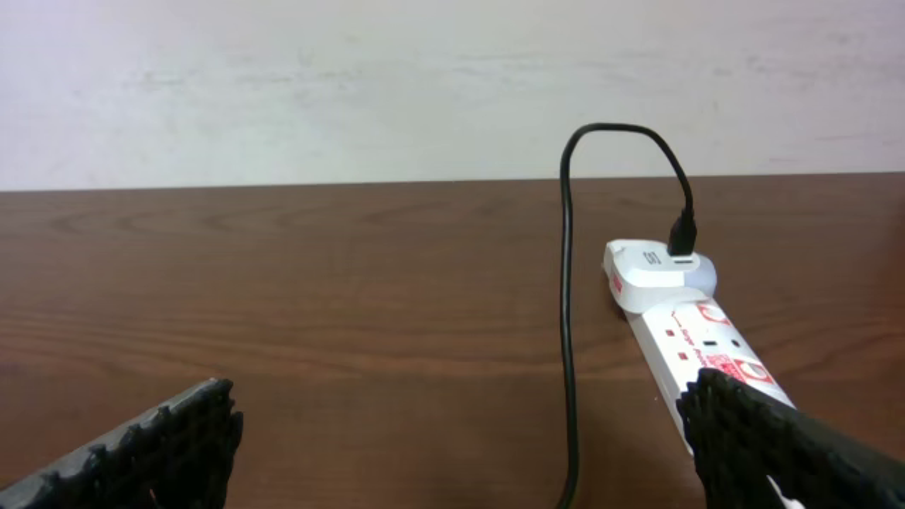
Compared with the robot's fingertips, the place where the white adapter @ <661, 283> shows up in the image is higher.
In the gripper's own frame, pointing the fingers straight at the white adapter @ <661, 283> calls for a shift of 0.15 metres to the right and 0.08 metres down.
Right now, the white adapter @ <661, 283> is 0.27 metres from the gripper tips.
